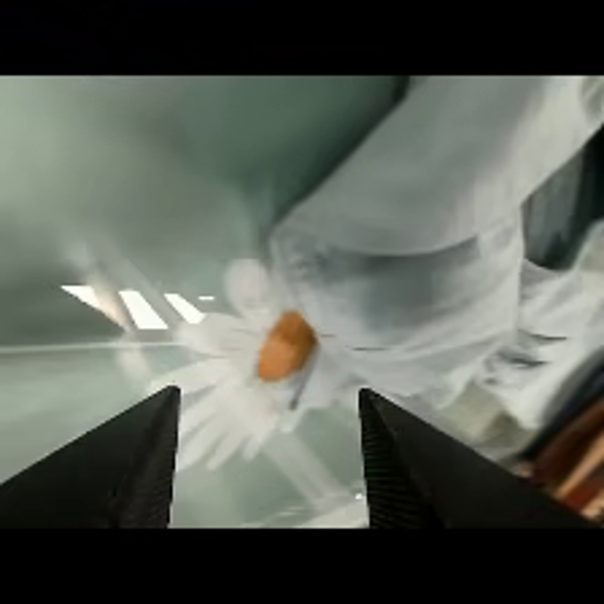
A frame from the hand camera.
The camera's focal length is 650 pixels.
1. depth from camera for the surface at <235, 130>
0.16 meters
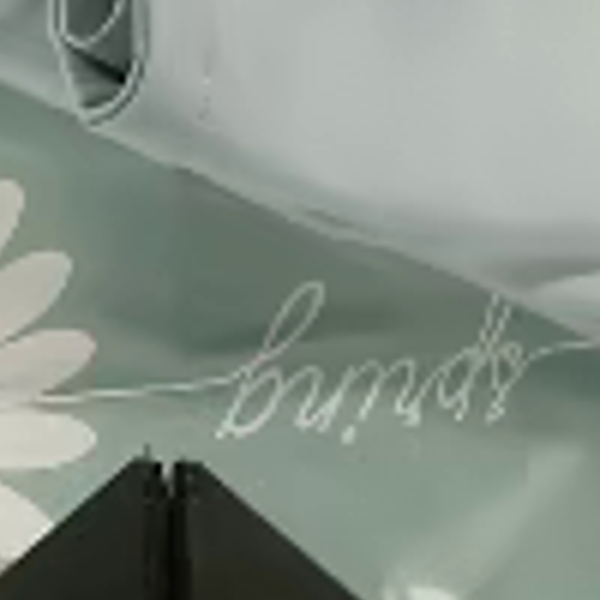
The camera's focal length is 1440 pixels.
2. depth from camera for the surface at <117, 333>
0.32 meters
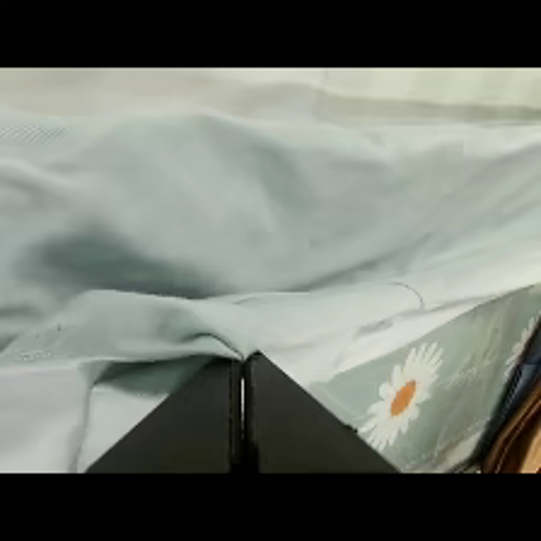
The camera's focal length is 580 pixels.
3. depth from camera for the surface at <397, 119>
0.34 meters
